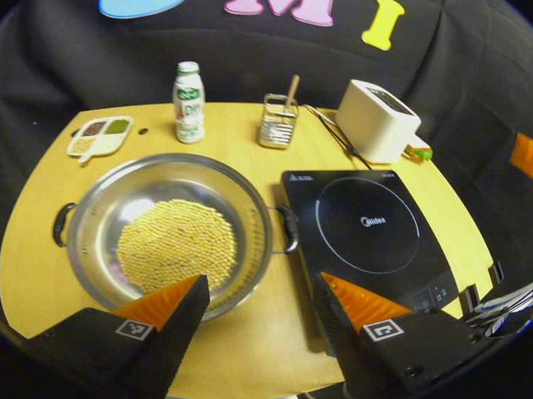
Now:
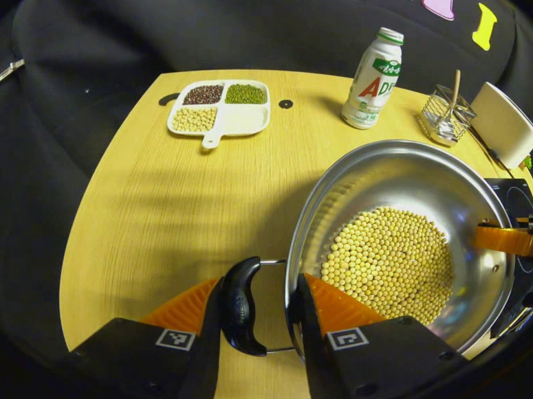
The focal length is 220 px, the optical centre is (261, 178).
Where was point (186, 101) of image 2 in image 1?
[83, 133]
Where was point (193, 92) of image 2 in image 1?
[89, 127]
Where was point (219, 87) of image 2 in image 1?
[104, 122]
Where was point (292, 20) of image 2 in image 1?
[165, 61]
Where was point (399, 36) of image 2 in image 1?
[194, 67]
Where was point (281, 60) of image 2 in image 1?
[161, 94]
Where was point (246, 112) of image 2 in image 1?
[111, 139]
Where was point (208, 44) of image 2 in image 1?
[108, 87]
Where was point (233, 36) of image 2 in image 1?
[124, 79]
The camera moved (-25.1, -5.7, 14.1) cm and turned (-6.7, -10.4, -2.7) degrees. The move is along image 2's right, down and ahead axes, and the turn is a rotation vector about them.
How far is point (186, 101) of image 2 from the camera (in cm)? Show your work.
Match in image 1: (83, 133)
Lens distortion: too large to triangulate
Depth ≈ 34.4 cm
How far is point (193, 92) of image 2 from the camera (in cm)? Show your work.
Match in image 1: (89, 127)
Lens distortion: too large to triangulate
Depth ≈ 36.1 cm
